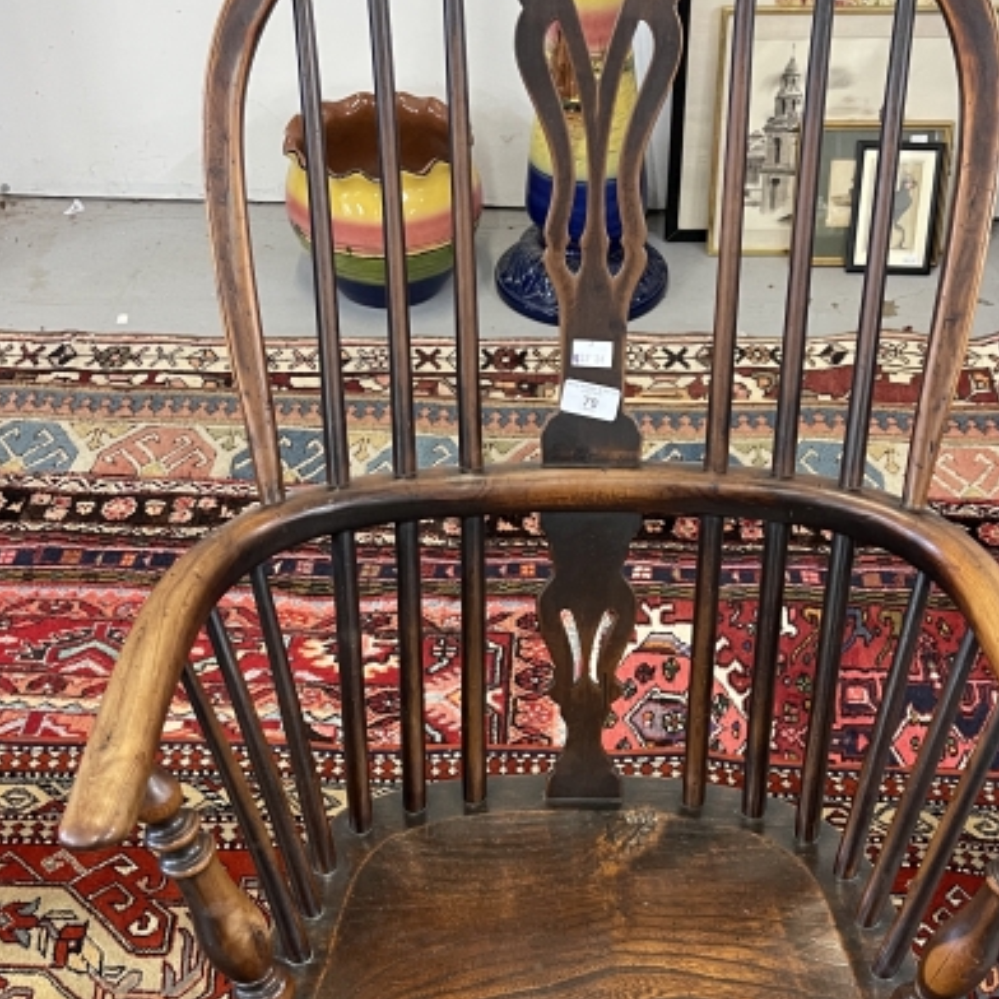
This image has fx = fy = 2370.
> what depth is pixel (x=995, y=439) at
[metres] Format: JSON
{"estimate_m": 2.452}
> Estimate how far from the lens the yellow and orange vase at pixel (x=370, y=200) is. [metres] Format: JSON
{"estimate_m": 2.523}
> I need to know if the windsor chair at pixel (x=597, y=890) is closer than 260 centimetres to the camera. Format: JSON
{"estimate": true}
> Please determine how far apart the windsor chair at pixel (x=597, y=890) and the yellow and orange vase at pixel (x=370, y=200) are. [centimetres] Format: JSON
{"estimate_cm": 122.6}
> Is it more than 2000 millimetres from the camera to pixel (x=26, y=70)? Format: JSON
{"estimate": true}
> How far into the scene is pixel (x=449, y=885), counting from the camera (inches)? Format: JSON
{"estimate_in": 60.2}
